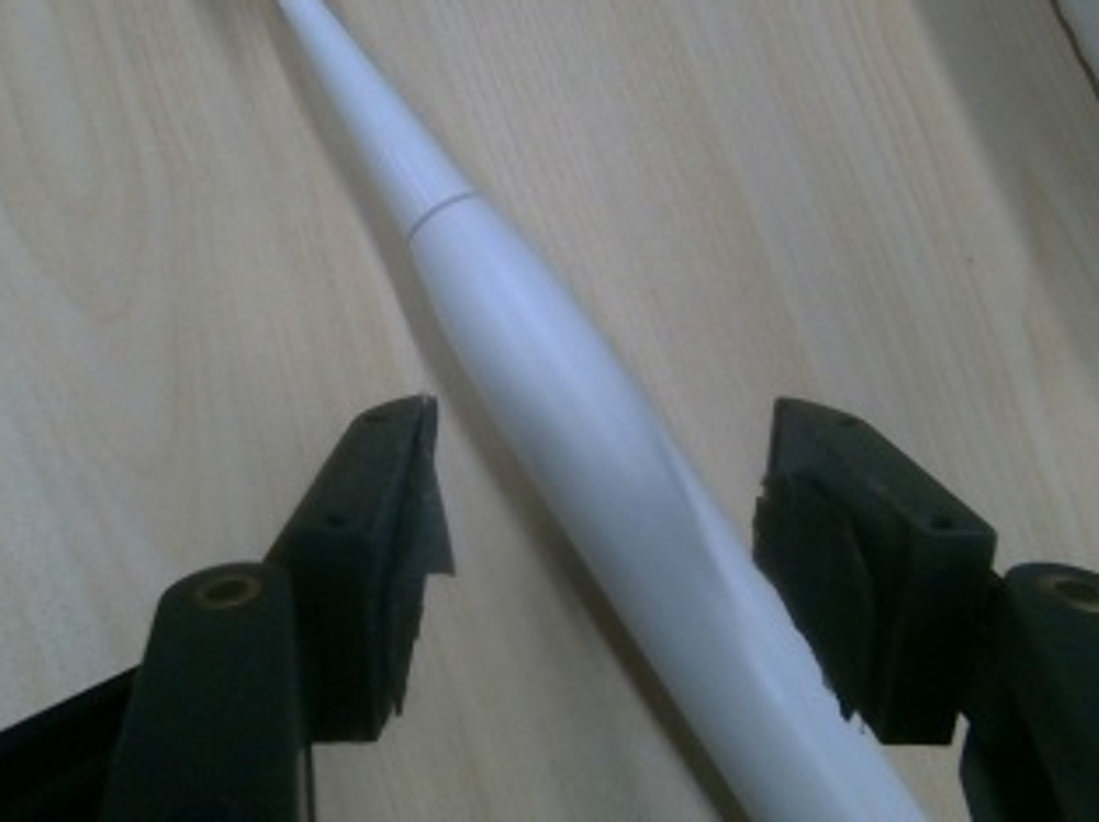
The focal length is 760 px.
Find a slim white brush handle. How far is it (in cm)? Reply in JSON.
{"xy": [642, 519], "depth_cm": 11.3}
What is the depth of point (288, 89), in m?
0.154
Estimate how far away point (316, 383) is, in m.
0.145
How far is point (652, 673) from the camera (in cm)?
14.5
